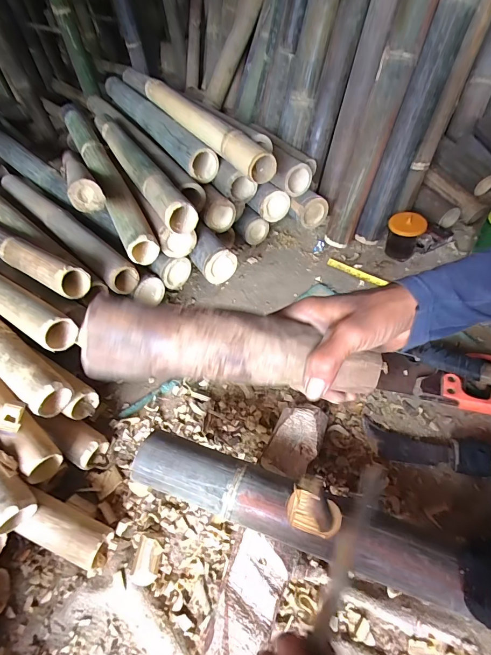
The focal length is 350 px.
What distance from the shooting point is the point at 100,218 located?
31.89 inches

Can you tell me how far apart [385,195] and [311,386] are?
656mm

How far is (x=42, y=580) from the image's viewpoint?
48.6 centimetres

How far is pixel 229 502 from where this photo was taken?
42.1 cm

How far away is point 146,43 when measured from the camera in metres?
1.83

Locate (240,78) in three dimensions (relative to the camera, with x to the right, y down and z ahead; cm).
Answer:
(-2.0, -99.7, 140.4)

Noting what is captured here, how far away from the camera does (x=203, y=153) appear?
741mm

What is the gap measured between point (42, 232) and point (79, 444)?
47.5cm

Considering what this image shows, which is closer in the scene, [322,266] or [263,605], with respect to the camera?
[263,605]

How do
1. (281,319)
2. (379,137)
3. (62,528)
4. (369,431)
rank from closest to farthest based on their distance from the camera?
(281,319) → (62,528) → (369,431) → (379,137)

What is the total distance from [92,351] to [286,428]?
34.2 cm

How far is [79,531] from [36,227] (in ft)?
2.08

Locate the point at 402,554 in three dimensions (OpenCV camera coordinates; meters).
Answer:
(0.173, 0.249, 0.385)

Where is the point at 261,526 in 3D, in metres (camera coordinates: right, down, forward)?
(0.019, 0.234, 0.412)

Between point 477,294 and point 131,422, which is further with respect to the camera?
point 131,422

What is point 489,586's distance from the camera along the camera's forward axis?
35.1cm

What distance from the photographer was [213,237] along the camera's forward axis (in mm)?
723

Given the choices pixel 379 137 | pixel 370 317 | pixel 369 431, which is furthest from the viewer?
pixel 379 137

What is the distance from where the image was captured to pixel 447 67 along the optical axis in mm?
669

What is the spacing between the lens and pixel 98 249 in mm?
683

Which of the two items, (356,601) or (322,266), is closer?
(356,601)

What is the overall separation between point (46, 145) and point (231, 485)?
5.088 feet

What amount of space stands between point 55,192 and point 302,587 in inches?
39.55
